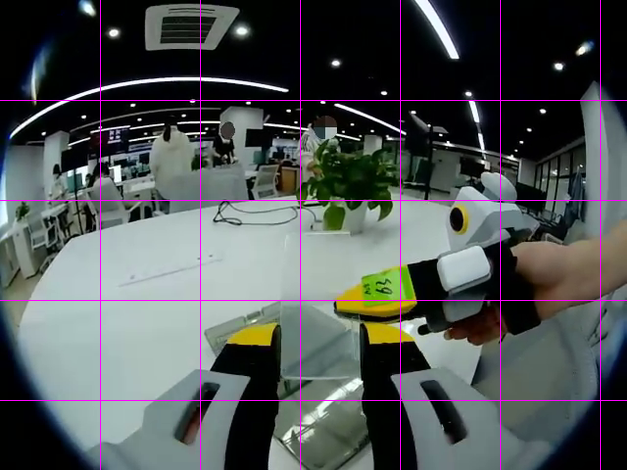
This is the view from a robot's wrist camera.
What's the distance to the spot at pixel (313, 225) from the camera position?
0.78 m
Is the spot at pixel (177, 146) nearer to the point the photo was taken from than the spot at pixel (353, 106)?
yep
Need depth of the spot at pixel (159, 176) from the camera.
1.65 m
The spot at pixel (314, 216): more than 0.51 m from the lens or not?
yep
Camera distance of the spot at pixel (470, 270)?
0.09 m
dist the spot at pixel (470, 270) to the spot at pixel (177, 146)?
2.49 m
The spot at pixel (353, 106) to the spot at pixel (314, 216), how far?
5.08 m
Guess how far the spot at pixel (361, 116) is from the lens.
4.89 m
